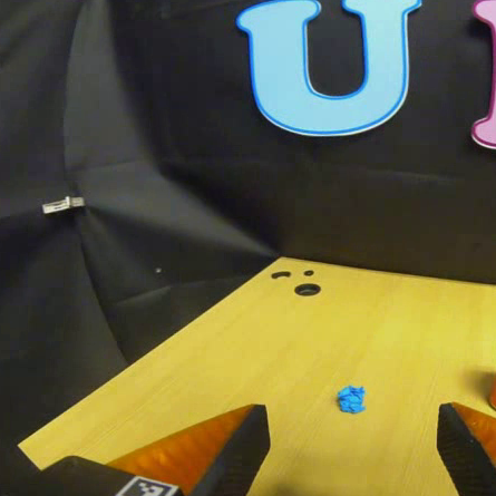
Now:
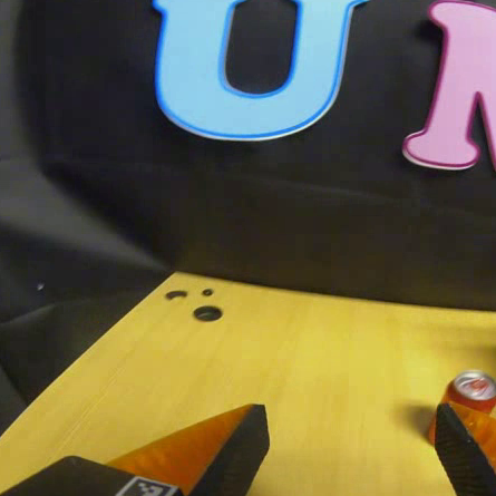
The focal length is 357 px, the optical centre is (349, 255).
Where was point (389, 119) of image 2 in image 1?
[455, 109]
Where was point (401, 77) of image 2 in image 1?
[462, 71]
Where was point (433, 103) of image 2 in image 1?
[492, 91]
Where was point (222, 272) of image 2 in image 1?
[323, 256]
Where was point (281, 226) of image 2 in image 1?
[373, 211]
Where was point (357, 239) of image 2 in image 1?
[441, 220]
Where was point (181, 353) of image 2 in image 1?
[273, 327]
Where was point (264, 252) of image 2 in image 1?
[359, 235]
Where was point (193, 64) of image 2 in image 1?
[281, 74]
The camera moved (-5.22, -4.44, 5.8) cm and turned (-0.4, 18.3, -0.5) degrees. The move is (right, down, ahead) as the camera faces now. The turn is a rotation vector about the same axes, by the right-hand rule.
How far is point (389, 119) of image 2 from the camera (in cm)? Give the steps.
Match in image 1: (455, 109)
Lens distortion: too large to triangulate
Estimated depth: about 48.4 cm
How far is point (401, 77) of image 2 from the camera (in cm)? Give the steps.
Match in image 1: (462, 71)
Lens distortion: too large to triangulate
Estimated depth: about 45.0 cm
